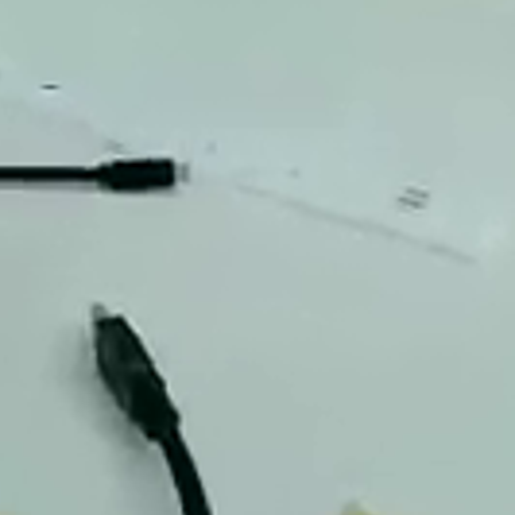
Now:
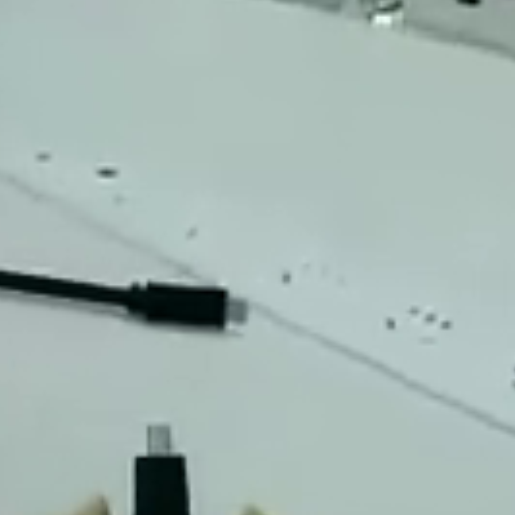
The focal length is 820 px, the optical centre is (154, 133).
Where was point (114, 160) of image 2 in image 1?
[55, 77]
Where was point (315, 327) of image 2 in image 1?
[239, 180]
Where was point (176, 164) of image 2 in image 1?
[102, 74]
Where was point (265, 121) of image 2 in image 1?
[168, 32]
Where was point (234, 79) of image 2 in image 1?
out of view
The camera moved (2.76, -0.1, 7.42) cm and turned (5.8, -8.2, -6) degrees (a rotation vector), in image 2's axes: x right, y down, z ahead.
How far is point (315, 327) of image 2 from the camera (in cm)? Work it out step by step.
Match in image 1: (239, 180)
Lens distortion: too large to triangulate
Depth ≈ 25.4 cm
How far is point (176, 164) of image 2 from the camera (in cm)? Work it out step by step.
Match in image 1: (102, 74)
Lens distortion: small
Corrected for the turn = (102, 74) rotated by (-5.8, 8.2, 6) degrees = (222, 158)
Shift in x = 222 − 176 = 46 px
Pixels from centre = 222 − 154 = 68 px
Depth = (focal length × move right − pixels from centre × move ahead) ÷ shift = (820 × 2.76 − 68 × 7.42) ÷ 46 = (2263.2 − 504.56) ÷ 46 = 1758.64 ÷ 46 = 38.2 cm
